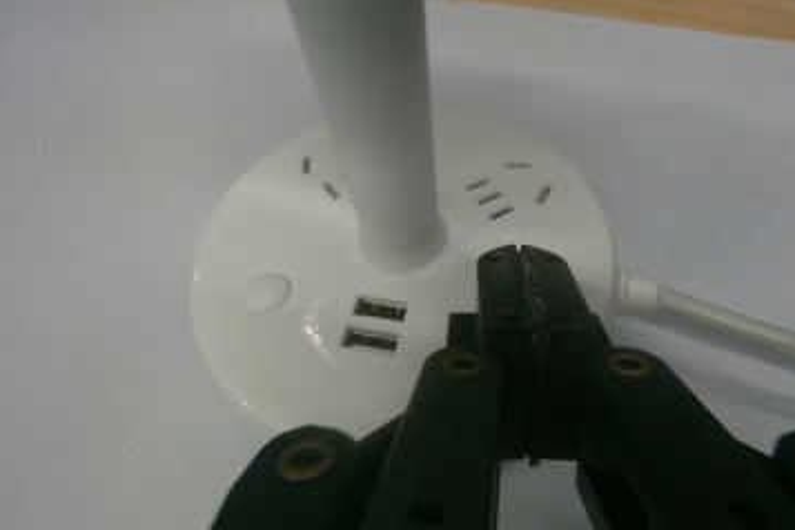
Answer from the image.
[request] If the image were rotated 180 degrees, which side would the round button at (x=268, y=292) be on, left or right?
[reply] right
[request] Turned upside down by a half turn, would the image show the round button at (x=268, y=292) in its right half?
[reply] yes
